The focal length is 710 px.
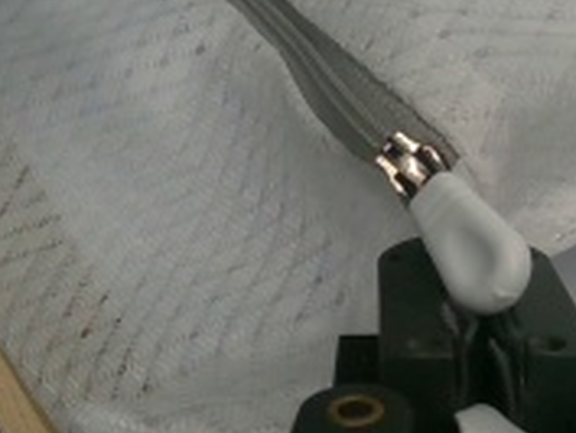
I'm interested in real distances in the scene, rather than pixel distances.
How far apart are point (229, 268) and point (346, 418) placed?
6.1cm

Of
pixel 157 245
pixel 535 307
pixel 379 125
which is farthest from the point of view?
pixel 157 245

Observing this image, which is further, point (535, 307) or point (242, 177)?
point (242, 177)

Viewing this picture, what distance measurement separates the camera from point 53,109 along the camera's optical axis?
6.41 inches

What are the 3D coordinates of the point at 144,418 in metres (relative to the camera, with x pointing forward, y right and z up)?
(0.117, -0.023, -0.033)

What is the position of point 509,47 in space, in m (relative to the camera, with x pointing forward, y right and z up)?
(0.130, 0.042, 0.032)

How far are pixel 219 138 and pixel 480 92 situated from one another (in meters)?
0.054

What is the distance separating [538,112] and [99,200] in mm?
86

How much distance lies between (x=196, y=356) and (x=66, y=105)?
7.0 centimetres

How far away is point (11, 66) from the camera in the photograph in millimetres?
176

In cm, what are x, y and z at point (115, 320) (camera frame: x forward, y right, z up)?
(12.9, -3.0, -1.8)

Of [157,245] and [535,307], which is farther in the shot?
[157,245]

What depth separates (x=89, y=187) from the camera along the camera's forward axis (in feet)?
0.487

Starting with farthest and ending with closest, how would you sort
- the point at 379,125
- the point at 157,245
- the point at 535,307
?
the point at 157,245 > the point at 379,125 > the point at 535,307

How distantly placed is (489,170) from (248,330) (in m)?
0.050

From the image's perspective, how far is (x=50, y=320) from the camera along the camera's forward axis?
135 mm

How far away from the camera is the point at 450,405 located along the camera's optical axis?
2.99 inches

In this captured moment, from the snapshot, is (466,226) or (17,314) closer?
(466,226)

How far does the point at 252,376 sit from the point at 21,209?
2.49 inches

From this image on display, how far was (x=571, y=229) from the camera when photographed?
11.8cm

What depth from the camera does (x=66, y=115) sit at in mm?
160

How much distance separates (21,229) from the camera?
14.8cm

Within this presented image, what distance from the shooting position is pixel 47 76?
17.0 centimetres
